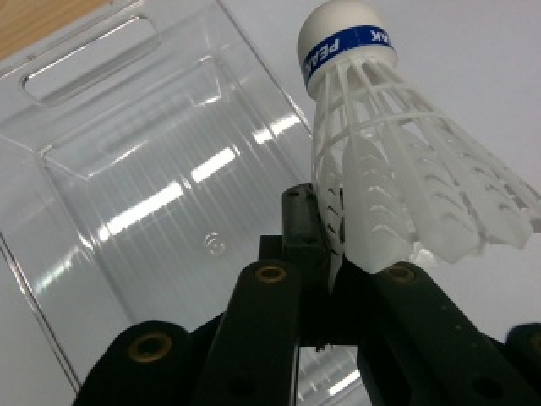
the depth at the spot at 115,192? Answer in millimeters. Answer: 256 millimeters
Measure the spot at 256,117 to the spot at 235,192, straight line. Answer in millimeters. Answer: 57 millimeters
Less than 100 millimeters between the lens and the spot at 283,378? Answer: yep
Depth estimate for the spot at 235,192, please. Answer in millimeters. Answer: 256 millimeters
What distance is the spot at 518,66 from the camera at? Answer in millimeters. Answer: 273 millimeters
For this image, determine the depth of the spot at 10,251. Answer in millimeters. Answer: 248 millimeters
